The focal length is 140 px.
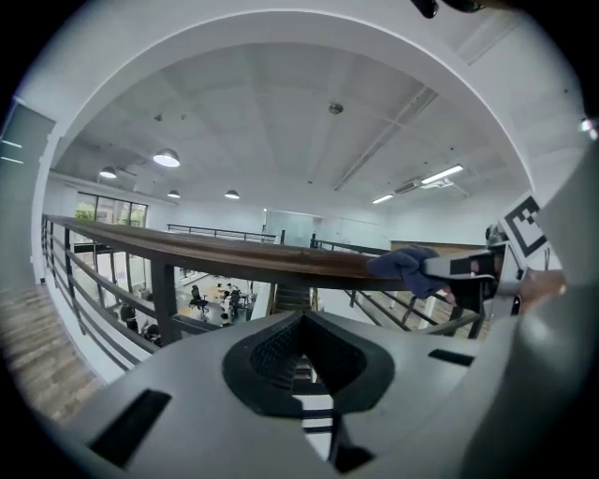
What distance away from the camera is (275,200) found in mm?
6527

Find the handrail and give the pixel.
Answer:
(234,254)

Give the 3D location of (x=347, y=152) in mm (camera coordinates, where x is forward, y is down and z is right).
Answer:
(3681, -2658, 1321)

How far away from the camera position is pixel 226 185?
19.973 feet

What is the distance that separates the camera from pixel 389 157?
3.23 metres

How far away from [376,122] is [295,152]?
8.506ft

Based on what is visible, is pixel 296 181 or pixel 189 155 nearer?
pixel 189 155

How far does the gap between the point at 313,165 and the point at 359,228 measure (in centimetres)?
381.6

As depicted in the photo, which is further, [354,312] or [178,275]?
[178,275]

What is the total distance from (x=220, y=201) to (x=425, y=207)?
9.05 meters

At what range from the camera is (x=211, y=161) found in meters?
4.50

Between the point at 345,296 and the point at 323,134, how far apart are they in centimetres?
382.5

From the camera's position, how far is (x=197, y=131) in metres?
2.80

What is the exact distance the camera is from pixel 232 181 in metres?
6.04

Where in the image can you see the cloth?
[410,264]

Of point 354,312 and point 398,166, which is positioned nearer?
point 354,312

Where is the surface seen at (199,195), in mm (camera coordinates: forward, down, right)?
(6089, -2374, -5266)

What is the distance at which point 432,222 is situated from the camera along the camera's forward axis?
13.038ft

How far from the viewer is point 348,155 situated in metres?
3.85
